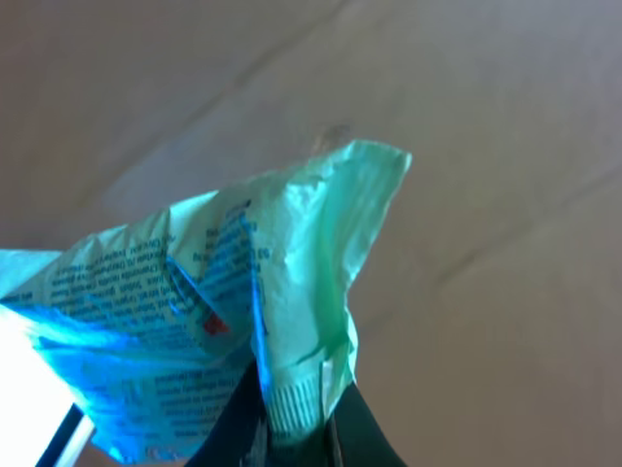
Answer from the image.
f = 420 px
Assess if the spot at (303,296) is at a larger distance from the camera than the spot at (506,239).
No
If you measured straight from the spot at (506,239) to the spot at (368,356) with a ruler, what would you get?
They're about 10.0 cm apart.
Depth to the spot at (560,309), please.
About 23.9 cm.
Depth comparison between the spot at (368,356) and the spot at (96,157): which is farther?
The spot at (368,356) is more distant.
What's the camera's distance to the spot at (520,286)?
The depth is 23.4 cm.
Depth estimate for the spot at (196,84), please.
Roughly 19.8 cm.
